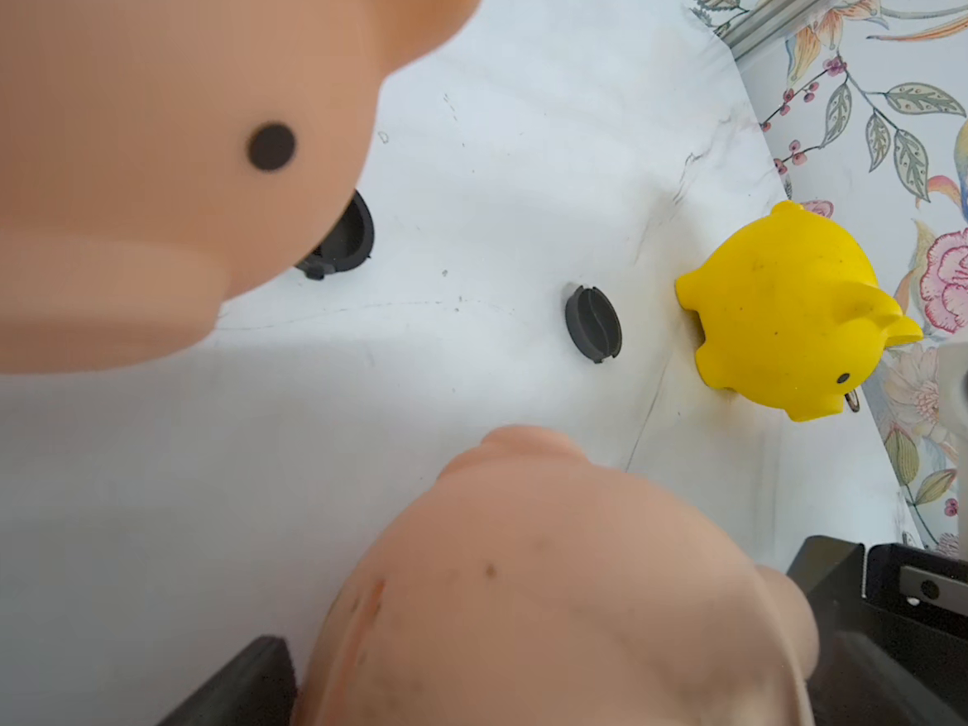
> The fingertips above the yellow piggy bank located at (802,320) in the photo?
No
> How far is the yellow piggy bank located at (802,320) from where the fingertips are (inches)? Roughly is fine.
10 in
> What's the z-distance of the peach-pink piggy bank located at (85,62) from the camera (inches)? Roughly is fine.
2 in
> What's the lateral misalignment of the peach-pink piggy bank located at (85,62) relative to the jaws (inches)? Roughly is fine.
Left by 2 in
